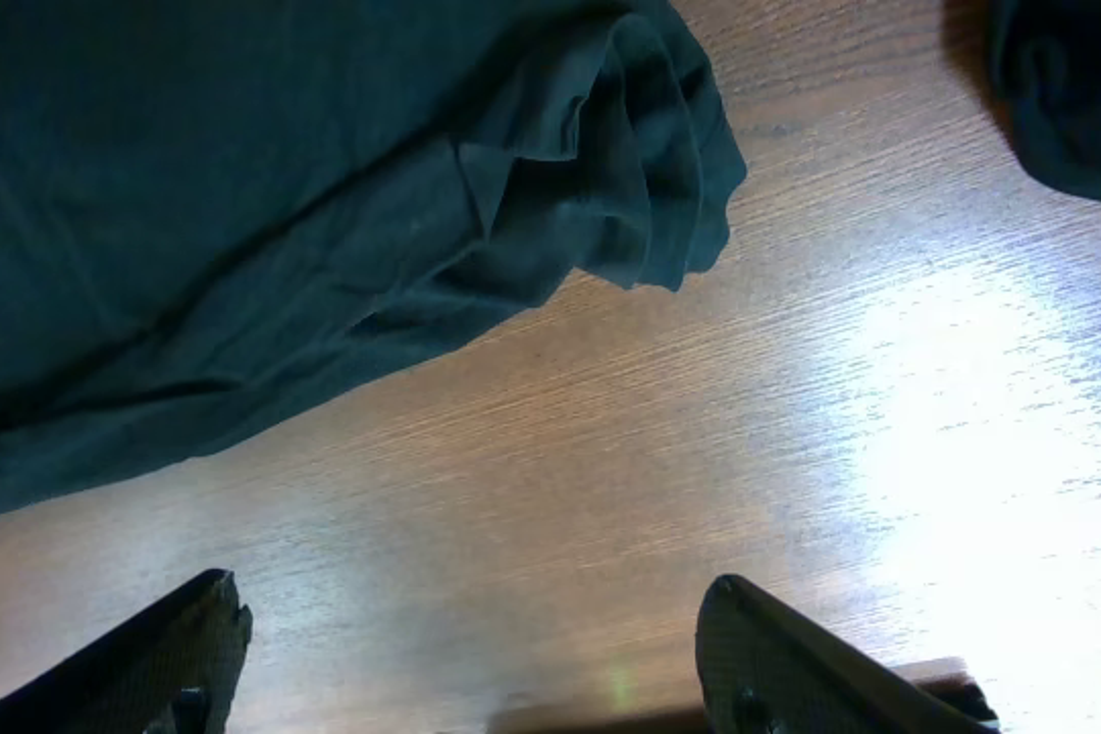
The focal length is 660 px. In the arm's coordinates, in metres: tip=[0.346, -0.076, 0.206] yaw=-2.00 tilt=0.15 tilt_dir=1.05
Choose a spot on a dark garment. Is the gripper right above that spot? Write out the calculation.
Dark garment: at (1057, 43)
Where the gripper would land: (540, 265)
Gap right in the image ~ 0.163 m
Gap up in the image ~ 0.080 m
Image right, in the arm's axes = (cos(yaw), sin(yaw)) = (cos(-2.00), sin(-2.00)) = (-0.416, -0.909)
Image up, in the arm's axes = (-sin(yaw), cos(yaw)) = (0.909, -0.416)
Move = gap right * image right + gap up * image up = 0.163 * (-0.416, -0.909) + 0.080 * (0.909, -0.416) = (0.005, -0.181) m
Target = tip + move = (0.346, -0.076) + (0.005, -0.181) = (0.351, -0.257) m
Distance to move = sqrt(0.005**2 + (-0.181)**2) = 0.181 m
Lined up (within 0.02 m)? 0.181 >= 0.02, so no
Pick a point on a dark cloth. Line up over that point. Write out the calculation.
Dark cloth: at (192, 206)
Where the gripper would land: (540, 265)
Gap right in the image ~ -0.161 m
Gap up in the image ~ 0.014 m
Image right, in the arm's axes = (cos(yaw), sin(yaw)) = (cos(-2.00), sin(-2.00)) = (-0.416, -0.909)
Image up, in the arm's axes = (-sin(yaw), cos(yaw)) = (0.909, -0.416)
Move = gap right * image right + gap up * image up = -0.161 * (-0.416, -0.909) + 0.014 * (0.909, -0.416) = (0.080, 0.141) m
Target = tip + move = (0.346, -0.076) + (0.080, 0.141) = (0.426, 0.065) m
Distance to move = sqrt(0.080**2 + 0.141**2) = 0.162 m
Lined up before the move (within 0.02 m)? 0.162 >= 0.02, so no
